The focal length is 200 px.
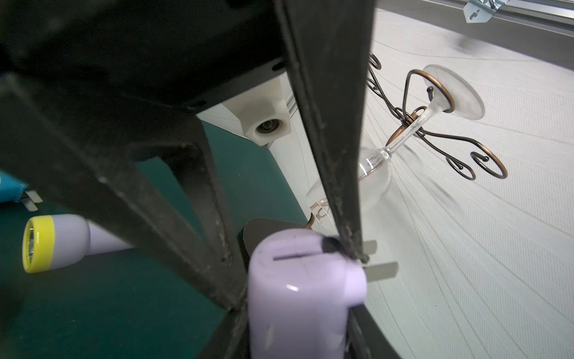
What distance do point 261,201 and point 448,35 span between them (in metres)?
0.535

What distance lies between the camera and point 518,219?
31.4 centimetres

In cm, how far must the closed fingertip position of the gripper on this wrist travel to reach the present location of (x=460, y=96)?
20.1

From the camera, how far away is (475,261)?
345mm

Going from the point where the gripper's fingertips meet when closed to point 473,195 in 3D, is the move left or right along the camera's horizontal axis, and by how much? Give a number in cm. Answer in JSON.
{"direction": "right", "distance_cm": 31.7}

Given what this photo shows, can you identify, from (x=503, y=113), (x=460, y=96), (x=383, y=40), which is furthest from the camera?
(x=383, y=40)

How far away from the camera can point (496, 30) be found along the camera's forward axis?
370 mm

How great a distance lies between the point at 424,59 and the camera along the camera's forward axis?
448 millimetres

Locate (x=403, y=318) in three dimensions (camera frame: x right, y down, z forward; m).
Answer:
(0.219, 0.266, 0.401)

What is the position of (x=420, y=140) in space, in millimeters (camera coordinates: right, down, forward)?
(269, -68, 427)

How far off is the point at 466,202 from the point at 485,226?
44 mm

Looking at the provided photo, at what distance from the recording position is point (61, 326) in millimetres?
174

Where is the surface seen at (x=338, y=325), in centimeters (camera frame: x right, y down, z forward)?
(1.6, 4.9, 7.1)

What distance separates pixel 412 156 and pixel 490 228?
0.171m

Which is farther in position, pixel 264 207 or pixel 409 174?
pixel 264 207

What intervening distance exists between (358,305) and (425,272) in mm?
412

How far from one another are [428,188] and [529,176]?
0.136 m

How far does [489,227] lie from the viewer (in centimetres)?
33.6

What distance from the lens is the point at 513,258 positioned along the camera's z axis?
31.2 centimetres

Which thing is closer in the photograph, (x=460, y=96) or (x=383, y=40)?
(x=460, y=96)

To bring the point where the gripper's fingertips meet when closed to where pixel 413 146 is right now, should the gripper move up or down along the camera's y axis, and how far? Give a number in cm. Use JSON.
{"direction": "up", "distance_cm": 10.9}

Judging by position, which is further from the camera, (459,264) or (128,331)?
(459,264)

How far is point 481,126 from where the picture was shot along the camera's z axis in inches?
14.28

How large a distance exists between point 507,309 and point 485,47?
1.396 feet

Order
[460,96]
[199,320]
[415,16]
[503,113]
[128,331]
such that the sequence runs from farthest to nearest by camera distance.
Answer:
[415,16], [503,113], [199,320], [128,331], [460,96]

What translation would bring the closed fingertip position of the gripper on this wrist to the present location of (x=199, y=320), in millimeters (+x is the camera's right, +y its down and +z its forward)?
(-115, 114, 150)

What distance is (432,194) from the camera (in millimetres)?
398
